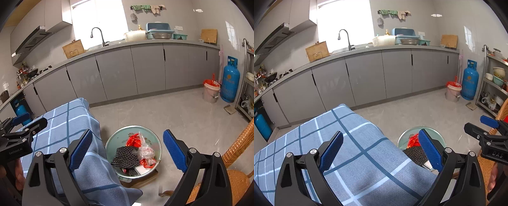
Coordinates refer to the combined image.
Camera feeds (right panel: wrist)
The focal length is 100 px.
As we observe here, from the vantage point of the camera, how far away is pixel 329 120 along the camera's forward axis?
406mm

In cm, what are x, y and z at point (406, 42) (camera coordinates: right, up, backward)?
(36.2, 84.6, -112.2)

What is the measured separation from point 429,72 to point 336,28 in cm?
171.1

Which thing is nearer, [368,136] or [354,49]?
[368,136]

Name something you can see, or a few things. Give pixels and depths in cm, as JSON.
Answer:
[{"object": "bin", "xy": [433, 131], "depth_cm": 39.9}]

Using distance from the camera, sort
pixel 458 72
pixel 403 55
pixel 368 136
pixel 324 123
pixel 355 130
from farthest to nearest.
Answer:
pixel 458 72, pixel 403 55, pixel 324 123, pixel 355 130, pixel 368 136

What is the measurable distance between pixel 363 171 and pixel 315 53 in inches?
63.49

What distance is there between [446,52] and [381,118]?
154.7cm

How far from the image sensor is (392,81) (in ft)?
4.164

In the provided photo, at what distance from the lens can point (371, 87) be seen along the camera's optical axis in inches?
48.80

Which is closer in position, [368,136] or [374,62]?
[368,136]

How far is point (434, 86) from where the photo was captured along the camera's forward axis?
1504mm

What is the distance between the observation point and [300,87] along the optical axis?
939 millimetres

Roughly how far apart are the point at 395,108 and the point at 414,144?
87.5 centimetres

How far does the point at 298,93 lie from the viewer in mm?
965

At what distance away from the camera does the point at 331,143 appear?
3.19 inches

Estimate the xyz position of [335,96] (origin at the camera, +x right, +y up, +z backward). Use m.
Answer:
(-0.564, 0.100, -1.150)

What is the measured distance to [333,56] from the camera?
903 mm
